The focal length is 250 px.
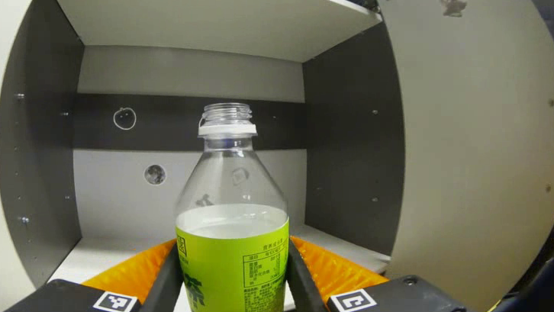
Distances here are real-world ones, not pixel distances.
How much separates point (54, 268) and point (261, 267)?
1.040 feet

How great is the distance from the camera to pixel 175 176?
41.9 cm

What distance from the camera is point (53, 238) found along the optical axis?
21.1 centimetres

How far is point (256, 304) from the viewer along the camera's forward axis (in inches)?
4.23

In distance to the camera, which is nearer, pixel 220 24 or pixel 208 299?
pixel 208 299

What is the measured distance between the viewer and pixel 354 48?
395 millimetres

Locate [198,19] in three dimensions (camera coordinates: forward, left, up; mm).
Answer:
(311, 117, 242)

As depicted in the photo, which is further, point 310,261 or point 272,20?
point 272,20

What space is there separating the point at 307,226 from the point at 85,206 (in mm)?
478

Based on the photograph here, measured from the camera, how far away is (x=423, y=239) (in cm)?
28.4

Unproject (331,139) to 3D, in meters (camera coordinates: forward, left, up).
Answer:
(0.483, -0.111, 0.034)

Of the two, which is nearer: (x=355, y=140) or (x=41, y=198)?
(x=41, y=198)

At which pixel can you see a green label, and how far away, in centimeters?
(233, 282), 10.2 centimeters

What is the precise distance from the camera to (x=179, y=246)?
11.2cm

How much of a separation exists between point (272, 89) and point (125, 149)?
1.082 ft

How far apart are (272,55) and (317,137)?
0.225m

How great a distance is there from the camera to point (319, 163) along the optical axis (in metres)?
0.524

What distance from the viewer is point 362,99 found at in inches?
15.61
